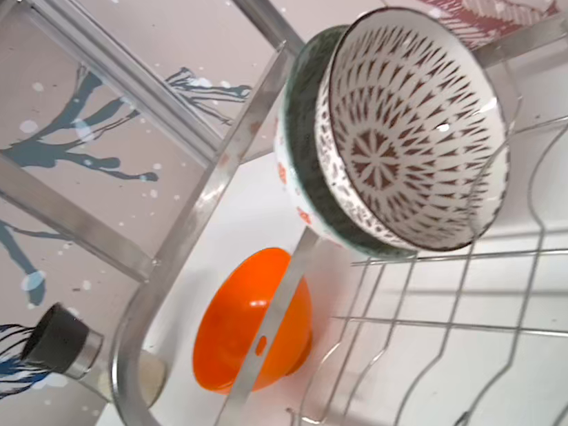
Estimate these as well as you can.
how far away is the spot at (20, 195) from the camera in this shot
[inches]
8.2 inches.

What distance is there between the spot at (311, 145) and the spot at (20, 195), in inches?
5.0 inches.

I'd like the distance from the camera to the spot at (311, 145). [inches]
9.0 inches.

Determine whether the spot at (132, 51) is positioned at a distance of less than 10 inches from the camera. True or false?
False.

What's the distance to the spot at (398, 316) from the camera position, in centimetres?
30.7 centimetres.

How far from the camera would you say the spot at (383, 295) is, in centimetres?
32.8 centimetres.

